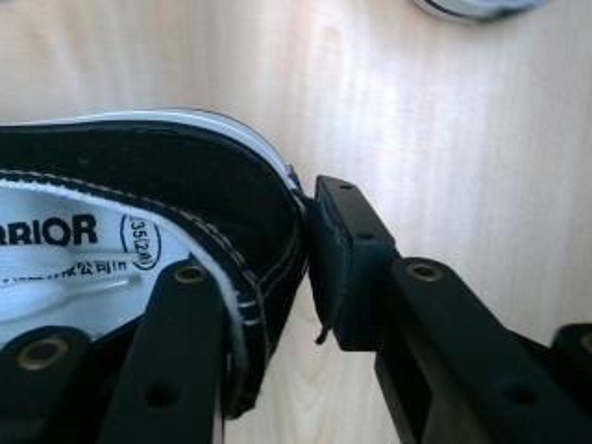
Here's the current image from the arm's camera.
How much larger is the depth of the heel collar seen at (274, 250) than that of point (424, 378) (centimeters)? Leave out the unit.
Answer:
2.0
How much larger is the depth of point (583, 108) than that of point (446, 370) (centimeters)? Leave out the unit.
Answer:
11.9
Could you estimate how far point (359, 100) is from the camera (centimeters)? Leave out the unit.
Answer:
17.3
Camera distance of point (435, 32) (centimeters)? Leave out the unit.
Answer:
16.9
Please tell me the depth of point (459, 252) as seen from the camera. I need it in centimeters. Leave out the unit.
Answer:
18.9
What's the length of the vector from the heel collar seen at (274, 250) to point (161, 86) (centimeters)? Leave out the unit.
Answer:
11.3
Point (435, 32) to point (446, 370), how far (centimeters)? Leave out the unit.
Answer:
15.2
